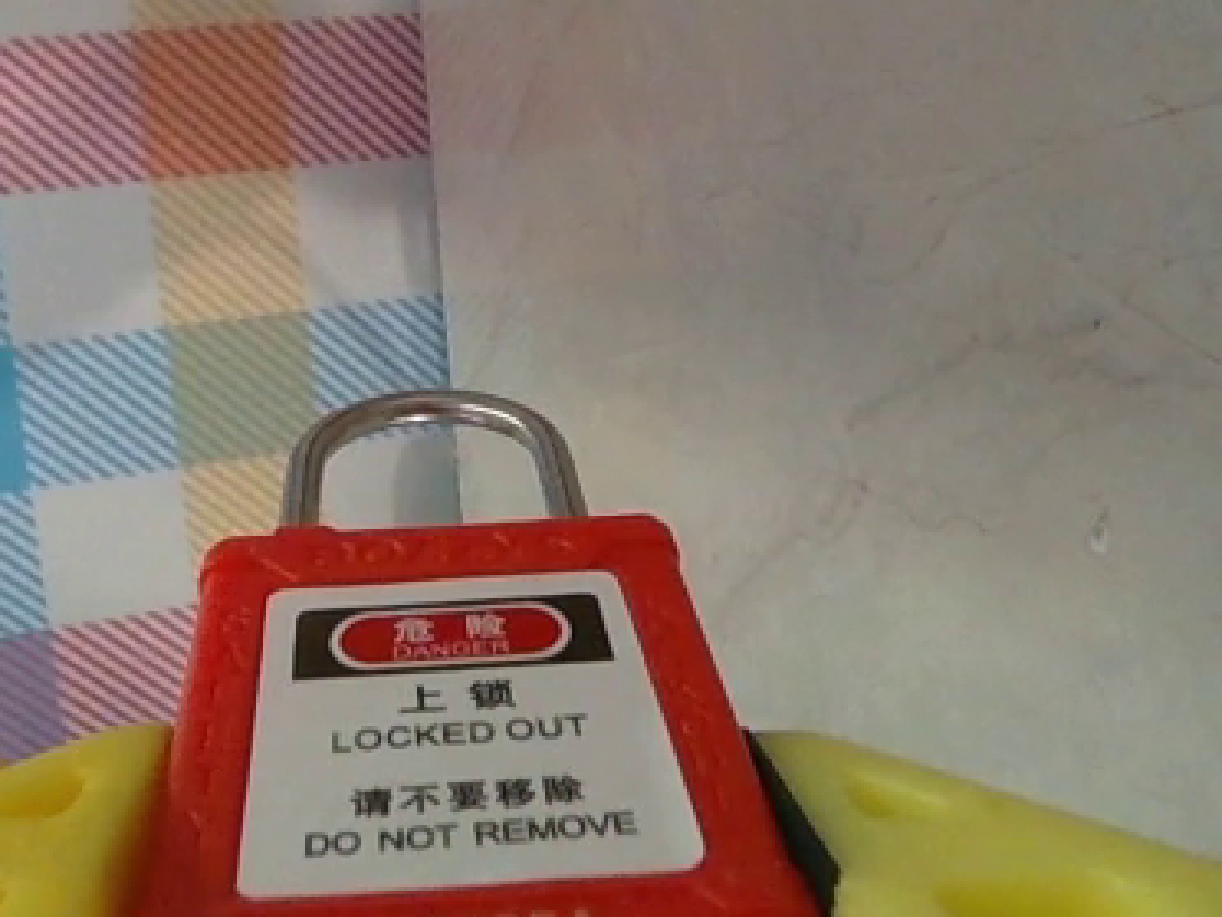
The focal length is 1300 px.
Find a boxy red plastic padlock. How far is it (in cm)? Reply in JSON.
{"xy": [464, 816], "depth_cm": 7.7}
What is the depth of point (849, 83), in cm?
34.6
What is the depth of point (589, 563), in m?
0.10
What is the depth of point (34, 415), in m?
0.76
